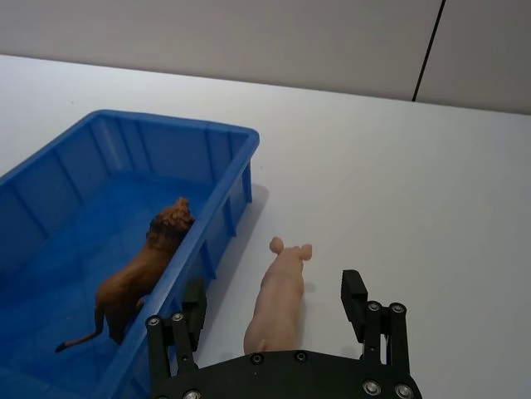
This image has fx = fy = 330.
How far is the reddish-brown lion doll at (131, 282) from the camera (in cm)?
21.2
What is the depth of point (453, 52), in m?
0.44
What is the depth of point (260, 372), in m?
0.11
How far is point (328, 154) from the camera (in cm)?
39.4
